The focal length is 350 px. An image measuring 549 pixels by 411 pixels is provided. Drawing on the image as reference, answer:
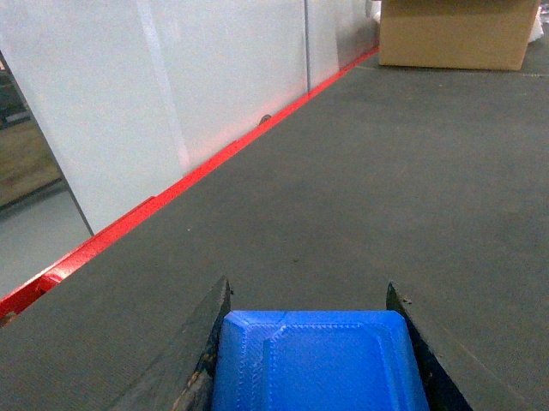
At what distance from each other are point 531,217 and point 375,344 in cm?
53.5

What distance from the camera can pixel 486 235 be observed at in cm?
46.3

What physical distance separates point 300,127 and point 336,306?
0.565 metres

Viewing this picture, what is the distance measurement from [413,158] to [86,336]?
0.604 m

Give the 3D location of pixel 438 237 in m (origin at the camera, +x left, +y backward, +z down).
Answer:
(-0.213, -0.467, 0.036)

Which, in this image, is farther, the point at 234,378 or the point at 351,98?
the point at 351,98

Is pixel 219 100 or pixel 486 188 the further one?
pixel 219 100

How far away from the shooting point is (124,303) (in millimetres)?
414

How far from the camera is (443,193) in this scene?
21.88 inches

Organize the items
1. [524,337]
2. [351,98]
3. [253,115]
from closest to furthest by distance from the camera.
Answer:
1. [524,337]
2. [253,115]
3. [351,98]

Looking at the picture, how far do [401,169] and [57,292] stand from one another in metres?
0.580

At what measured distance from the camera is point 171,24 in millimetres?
611

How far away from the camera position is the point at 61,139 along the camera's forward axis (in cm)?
88.0

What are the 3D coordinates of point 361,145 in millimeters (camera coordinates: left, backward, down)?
(-167, -730, -140)

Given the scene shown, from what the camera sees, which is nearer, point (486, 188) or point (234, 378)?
point (234, 378)

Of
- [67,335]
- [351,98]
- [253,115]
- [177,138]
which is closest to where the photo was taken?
[67,335]

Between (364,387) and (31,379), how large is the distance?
1.338ft

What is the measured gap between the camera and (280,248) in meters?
0.475

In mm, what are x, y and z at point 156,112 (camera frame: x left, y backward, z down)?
(245, -657, -191)

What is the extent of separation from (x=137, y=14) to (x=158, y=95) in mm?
131

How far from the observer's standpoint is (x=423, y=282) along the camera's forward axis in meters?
0.402

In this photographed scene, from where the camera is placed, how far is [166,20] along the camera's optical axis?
60.3 cm

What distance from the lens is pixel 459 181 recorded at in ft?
1.917
